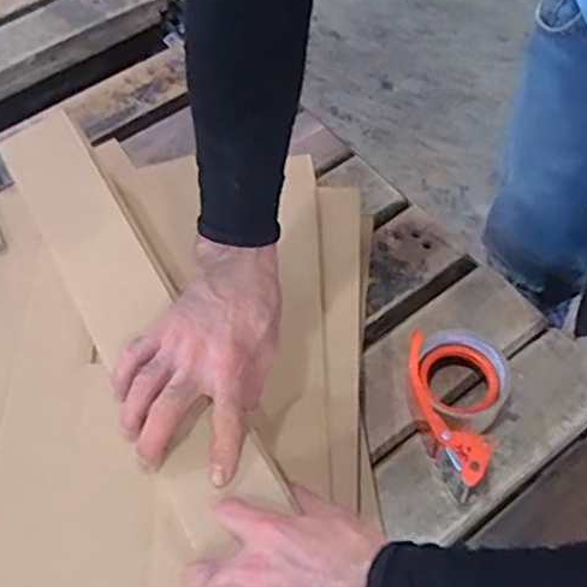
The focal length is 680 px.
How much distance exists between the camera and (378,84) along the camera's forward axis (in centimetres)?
161.5

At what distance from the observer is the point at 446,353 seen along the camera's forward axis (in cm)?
62.7

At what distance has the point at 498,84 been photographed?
63.08 inches

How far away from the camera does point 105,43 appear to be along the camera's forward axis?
96.1 centimetres

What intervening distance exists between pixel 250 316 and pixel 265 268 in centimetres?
3.9

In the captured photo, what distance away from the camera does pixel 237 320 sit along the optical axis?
48.7 cm

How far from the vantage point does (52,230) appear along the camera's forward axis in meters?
0.639

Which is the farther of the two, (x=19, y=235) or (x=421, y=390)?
(x=19, y=235)

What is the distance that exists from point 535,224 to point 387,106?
0.917m

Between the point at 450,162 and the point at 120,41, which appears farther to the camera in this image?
the point at 450,162

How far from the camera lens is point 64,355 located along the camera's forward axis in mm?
621

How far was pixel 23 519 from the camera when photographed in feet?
1.831

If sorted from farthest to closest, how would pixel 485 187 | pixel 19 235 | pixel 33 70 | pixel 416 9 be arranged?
pixel 416 9 → pixel 485 187 → pixel 33 70 → pixel 19 235

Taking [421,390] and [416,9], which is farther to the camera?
[416,9]

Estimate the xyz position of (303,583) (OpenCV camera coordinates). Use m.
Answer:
(0.006, 0.171, 0.406)

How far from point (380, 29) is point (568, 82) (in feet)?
3.867

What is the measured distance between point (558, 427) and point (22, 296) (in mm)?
515

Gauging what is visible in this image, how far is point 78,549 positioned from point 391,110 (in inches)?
50.19

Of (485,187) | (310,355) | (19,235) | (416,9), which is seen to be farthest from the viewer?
(416,9)

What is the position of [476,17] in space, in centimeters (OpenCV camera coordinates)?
(47.5, -71.5, 174.5)

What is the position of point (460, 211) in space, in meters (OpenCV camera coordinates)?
(0.346, -0.171, 1.409)

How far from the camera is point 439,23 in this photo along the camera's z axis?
5.652 ft

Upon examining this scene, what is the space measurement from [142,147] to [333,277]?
312 millimetres
